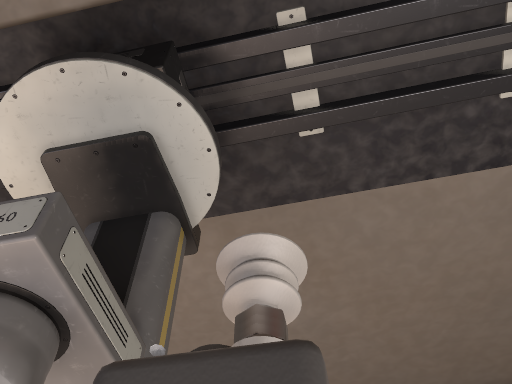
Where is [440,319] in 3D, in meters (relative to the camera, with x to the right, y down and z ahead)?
(0.599, 0.414, 1.593)

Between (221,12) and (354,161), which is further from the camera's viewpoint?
(354,161)

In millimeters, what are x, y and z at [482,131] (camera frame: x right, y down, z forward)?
(544, -145, 1180)

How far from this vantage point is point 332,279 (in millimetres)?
1484

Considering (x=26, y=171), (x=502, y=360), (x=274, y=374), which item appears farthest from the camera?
(x=502, y=360)

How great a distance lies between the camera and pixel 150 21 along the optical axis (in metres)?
1.026

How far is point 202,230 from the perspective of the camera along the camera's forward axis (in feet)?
4.492

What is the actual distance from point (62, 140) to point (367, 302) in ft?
3.444

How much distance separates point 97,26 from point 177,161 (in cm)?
35.5

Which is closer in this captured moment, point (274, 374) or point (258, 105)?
point (274, 374)

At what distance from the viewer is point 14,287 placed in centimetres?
52.9

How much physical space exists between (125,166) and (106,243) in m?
0.153

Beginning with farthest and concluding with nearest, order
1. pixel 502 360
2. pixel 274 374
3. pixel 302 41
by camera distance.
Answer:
pixel 502 360
pixel 302 41
pixel 274 374

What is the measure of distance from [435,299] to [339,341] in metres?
0.349

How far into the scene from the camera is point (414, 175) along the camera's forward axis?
125.5cm

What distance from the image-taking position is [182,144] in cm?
91.7

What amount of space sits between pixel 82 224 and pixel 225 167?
0.385 metres

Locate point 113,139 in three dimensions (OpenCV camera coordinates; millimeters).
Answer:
(-259, -96, 894)

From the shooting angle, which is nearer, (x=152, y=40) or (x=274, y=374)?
(x=274, y=374)

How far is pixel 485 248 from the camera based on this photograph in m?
1.410

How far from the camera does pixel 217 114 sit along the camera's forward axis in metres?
1.153

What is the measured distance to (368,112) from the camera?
111.0cm

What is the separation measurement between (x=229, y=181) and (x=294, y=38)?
0.413m
